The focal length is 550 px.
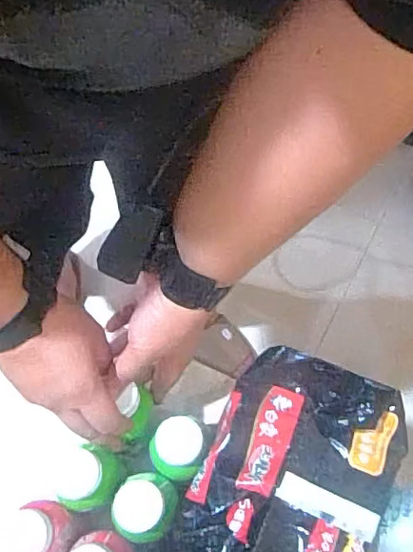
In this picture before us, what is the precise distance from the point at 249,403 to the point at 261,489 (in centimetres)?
6.9

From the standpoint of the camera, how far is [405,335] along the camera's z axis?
1.294 m

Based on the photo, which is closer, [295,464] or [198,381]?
[295,464]

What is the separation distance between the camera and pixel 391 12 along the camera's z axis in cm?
25.0

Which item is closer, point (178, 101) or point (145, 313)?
point (178, 101)

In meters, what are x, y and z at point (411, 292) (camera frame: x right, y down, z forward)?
(0.434, 0.034, 1.154)

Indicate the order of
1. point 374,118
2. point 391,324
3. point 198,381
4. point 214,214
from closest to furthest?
point 374,118 < point 214,214 < point 198,381 < point 391,324

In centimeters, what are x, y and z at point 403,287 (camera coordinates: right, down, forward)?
(41.9, 2.4, 115.9)

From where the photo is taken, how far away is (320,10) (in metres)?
0.256

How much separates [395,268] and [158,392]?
31.44 inches

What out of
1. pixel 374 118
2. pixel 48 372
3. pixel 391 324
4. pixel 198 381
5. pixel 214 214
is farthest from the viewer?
pixel 391 324

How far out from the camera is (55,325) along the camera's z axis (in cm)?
41.0

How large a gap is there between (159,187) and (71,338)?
131 millimetres

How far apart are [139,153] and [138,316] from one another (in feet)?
0.429

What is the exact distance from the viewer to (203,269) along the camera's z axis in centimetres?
38.9

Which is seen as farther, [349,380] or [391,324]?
[391,324]

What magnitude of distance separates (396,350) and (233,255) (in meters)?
1.041

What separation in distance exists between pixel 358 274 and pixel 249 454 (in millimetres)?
815

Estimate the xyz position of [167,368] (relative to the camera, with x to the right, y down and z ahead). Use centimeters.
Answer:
(-3.4, 8.2, 48.9)

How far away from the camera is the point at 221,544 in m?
0.404

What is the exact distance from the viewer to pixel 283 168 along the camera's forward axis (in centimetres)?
31.3

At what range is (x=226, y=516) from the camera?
0.410 metres

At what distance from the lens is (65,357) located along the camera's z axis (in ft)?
1.354
